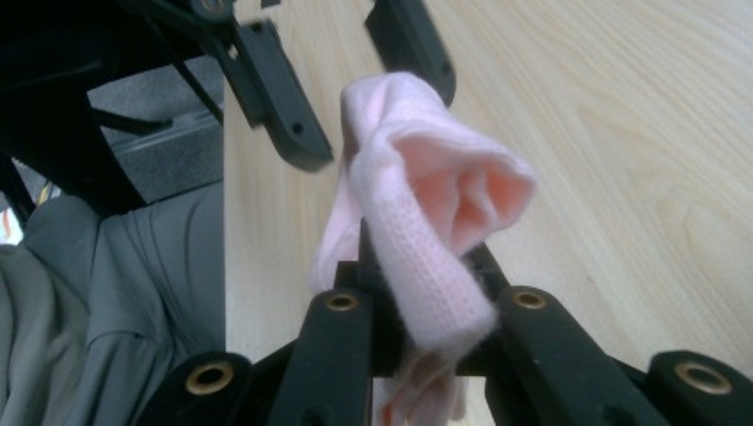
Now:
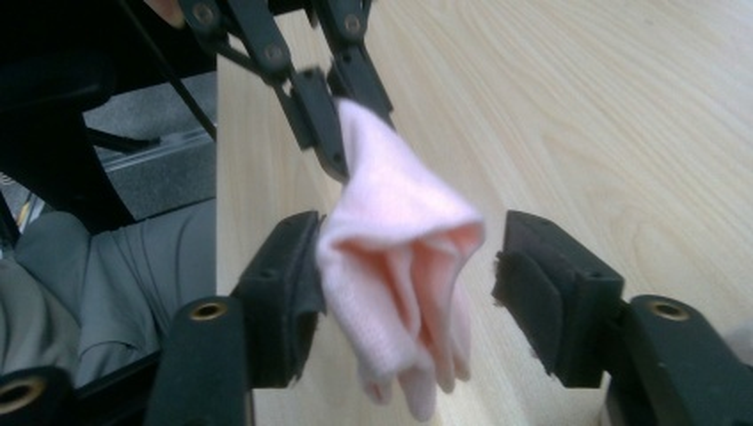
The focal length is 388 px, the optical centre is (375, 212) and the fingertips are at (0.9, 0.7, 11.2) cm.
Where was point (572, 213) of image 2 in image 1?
[613, 194]
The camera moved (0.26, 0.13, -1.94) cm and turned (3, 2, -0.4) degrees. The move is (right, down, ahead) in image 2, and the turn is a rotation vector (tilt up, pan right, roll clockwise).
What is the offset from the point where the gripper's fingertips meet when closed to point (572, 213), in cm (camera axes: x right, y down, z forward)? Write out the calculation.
Match in image 1: (613, 194)
Lens distortion: small
With the camera's turn undone = (613, 194) rotated by (-3, -2, 0.4) degrees = (595, 216)
Parallax in x = 595 − 572 = 23 px
Pixels from centre = 595 − 375 = 220 px
Depth = (focal length × move right − pixels from centre × move ahead) / parallax = (388 × 0.26 − 220 × (-1.94)) / 23 = (100.88 − (-426.8)) / 23 = 527.68 / 23 = 22.9 cm
Right of the camera = (x − centre x) × depth / focal length = (572 − 375) × 22.9 / 388 = 11.6 cm
Down from the camera = (y − centre y) × depth / focal length = (213 − 212) × 22.9 / 388 = 0.1 cm
Offset = (right, down, depth) − fingertips = (11.6, 0.1, 22.9) − (0.9, 0.7, 11.2) = (10.7, -0.6, 11.7) cm
Would the fingertips close on that exact spot? no
